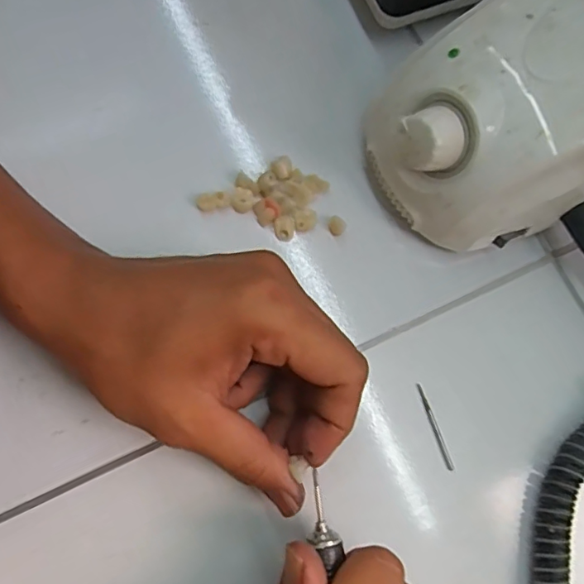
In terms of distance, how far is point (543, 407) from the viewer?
27.1cm

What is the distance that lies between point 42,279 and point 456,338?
201 mm

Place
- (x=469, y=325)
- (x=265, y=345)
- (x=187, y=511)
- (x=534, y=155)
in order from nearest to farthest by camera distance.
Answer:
(x=265, y=345), (x=534, y=155), (x=187, y=511), (x=469, y=325)

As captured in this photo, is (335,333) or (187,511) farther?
(187,511)

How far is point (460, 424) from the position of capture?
0.269m

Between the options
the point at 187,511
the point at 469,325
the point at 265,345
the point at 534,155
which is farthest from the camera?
the point at 469,325

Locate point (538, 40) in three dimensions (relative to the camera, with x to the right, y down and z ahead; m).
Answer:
(0.107, -0.109, 0.231)

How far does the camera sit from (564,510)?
24.9cm

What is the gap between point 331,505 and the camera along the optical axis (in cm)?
25.8

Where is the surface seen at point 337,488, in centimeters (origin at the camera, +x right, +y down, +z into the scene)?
(2.2, 9.5, 25.9)

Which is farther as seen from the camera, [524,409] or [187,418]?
[524,409]

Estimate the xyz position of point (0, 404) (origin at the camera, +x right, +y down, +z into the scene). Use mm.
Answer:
(-146, 57, 267)

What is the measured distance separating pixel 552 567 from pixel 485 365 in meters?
0.096

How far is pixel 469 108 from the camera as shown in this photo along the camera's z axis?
233mm

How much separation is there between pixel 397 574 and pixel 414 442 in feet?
0.226

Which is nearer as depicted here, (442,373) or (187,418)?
(187,418)

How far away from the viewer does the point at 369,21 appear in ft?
1.043

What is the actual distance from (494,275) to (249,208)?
0.138 meters

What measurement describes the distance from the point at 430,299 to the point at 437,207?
5.2cm

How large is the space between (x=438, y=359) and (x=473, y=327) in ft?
0.086

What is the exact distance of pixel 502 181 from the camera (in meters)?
0.238

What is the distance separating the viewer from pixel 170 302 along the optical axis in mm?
209

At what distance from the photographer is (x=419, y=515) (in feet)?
0.847
